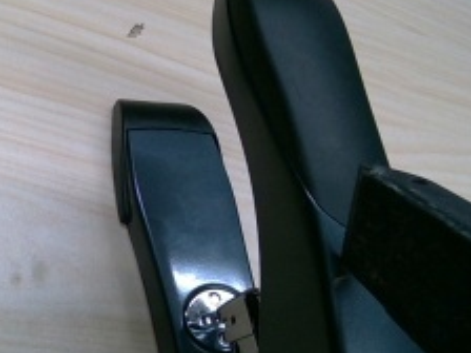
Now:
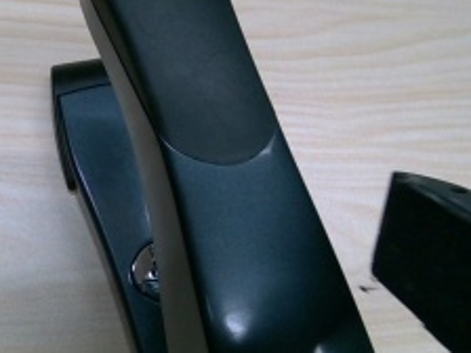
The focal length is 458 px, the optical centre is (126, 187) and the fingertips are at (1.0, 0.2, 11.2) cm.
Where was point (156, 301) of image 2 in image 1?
[209, 351]
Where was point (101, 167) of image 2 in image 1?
[158, 207]
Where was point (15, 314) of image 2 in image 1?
[57, 338]
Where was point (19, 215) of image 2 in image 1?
[71, 238]
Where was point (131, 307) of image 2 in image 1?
[180, 352]
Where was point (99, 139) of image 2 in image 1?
[161, 180]
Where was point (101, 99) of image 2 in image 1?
[167, 143]
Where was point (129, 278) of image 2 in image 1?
[181, 322]
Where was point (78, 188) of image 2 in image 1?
[135, 223]
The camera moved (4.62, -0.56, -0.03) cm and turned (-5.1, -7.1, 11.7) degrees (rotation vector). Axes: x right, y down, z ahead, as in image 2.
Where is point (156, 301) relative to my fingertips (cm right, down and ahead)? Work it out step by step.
In image 1: (209, 351)
Lens distortion: small
Without the rotation = (209, 351) rotated by (5.1, 7.1, -11.7) degrees = (294, 285)
Parallax in x = 294 - 156 = 138 px
Pixels from centre = 294 - 126 = 168 px
Depth = (focal length * move right - pixels from centre * move ahead) / parallax = (458 * 4.62 - 168 * (-0.03)) / 138 = (2115.96 - (-5.04)) / 138 = 2121 / 138 = 15.4 cm
Right of the camera = (x - centre x) * depth / focal length = (156 - 126) * 15.4 / 458 = 1.0 cm
Down from the camera = (y - centre y) * depth / focal length = (301 - 187) * 15.4 / 458 = 3.8 cm
Offset = (right, down, depth) - fingertips = (1.0, 3.8, 15.4) - (1.0, 0.2, 11.2) = (0.0, 3.6, 4.2) cm
Would the fingertips close on that exact spot? no
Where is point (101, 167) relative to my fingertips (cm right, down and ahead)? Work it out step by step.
In image 1: (158, 207)
Lens distortion: small
Without the rotation = (158, 207) rotated by (5.1, 7.1, -11.7) degrees = (215, 154)
Parallax in x = 215 - 101 = 114 px
Pixels from centre = 215 - 126 = 89 px
Depth = (focal length * move right - pixels from centre * move ahead) / parallax = (458 * 4.62 - 89 * (-0.03)) / 114 = (2115.96 - (-2.67)) / 114 = 2118.63 / 114 = 18.6 cm
Right of the camera = (x - centre x) * depth / focal length = (101 - 126) * 18.6 / 458 = -1.0 cm
Down from the camera = (y - centre y) * depth / focal length = (167 - 187) * 18.6 / 458 = -0.8 cm
Offset = (right, down, depth) - fingertips = (-1.0, -0.8, 18.6) - (1.0, 0.2, 11.2) = (-2.0, -1.0, 7.4) cm
Would the fingertips close on that exact spot? no
